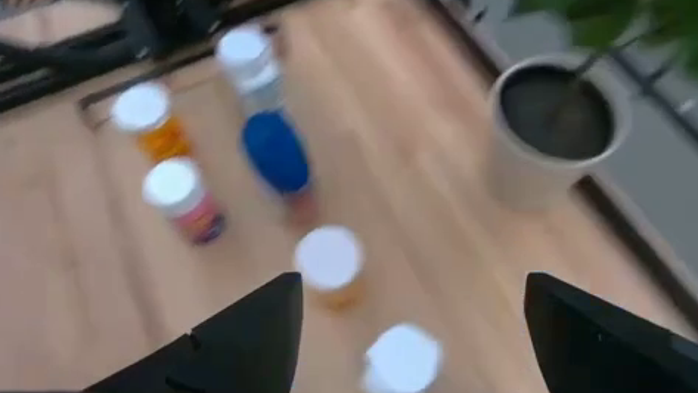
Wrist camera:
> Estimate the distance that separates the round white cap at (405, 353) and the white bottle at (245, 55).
About 26.5cm.
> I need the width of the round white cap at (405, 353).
About 3.9cm across.
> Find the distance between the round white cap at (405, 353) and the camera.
Approximately 28.4cm.
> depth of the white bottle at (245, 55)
It's roughly 38.9cm from the lens.
